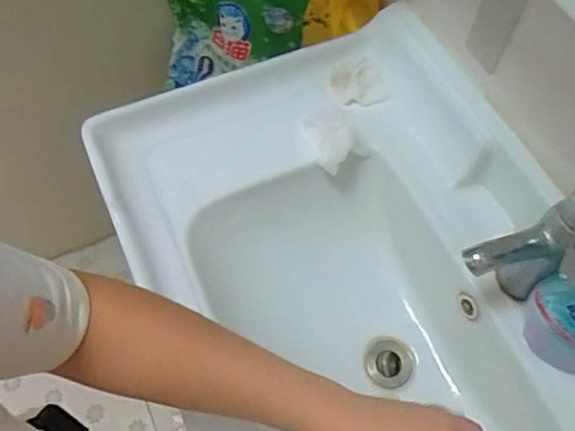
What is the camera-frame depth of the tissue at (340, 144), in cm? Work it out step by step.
Opposite edges: (309, 117), (342, 168)
True span across the view ≈ 7.9 cm
Apparent span = √((342 − 309)² + (168 − 117)²) = 61 px
Focal length ≈ 560 px
Distance from the camera = focal length × true span / apparent span = 560 × 7.9 / 61 = 72.5 cm
